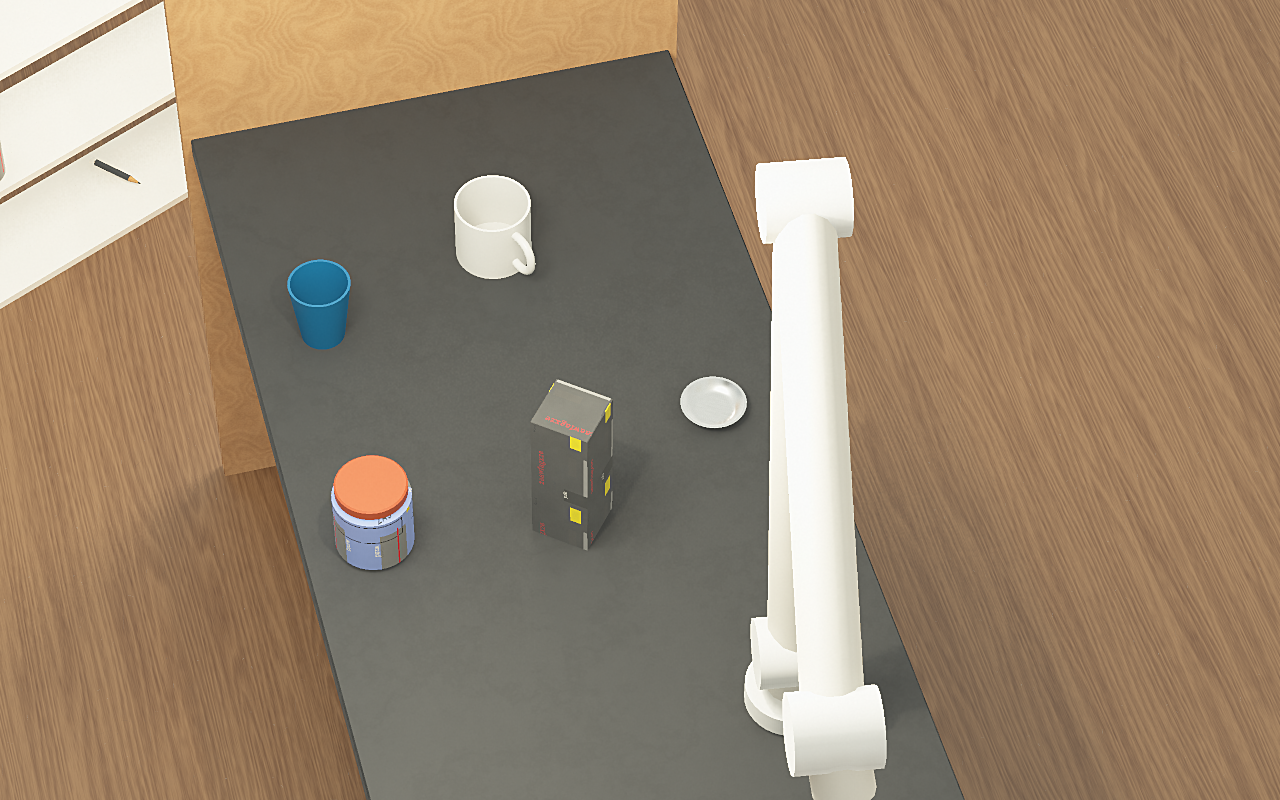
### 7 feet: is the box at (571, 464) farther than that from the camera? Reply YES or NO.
YES.

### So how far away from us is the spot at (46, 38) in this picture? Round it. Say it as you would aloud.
Sixteen feet.

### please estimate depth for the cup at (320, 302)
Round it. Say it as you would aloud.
Fourteen feet.

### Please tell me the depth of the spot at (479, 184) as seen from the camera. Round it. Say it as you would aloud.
Fourteen feet.

